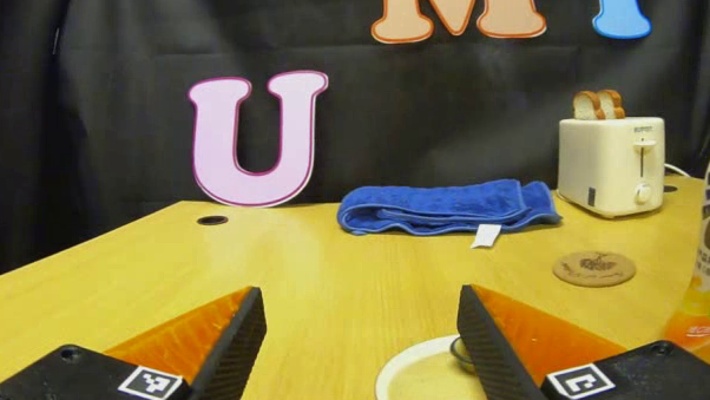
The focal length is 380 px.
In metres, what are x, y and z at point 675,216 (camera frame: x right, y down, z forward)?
(0.522, 0.067, 0.461)

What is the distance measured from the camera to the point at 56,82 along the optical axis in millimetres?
640

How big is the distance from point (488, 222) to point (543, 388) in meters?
0.467

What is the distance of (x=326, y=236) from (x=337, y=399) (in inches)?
13.95

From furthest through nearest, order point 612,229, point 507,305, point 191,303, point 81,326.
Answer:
point 612,229 > point 191,303 > point 81,326 > point 507,305

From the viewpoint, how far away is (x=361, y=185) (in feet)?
2.601

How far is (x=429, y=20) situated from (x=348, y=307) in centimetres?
61.1

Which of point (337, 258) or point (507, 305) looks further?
point (337, 258)

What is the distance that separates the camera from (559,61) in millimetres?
672

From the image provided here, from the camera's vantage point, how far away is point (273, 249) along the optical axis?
495 millimetres

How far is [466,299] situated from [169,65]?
0.867 meters

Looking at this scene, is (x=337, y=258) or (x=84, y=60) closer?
(x=337, y=258)

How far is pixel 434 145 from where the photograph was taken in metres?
0.756

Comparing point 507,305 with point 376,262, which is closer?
point 507,305

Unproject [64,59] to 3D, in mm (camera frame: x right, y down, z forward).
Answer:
(-695, -328, 638)

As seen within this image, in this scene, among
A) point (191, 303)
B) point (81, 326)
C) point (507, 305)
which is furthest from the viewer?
point (191, 303)

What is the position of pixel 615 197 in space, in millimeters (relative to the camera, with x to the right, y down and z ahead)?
(390, 17, 476)

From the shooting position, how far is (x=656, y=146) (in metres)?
0.430

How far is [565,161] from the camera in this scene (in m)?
0.662

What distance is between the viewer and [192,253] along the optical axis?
0.467 m

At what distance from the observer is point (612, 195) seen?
47.9 centimetres

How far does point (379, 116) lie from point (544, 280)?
1.670 ft
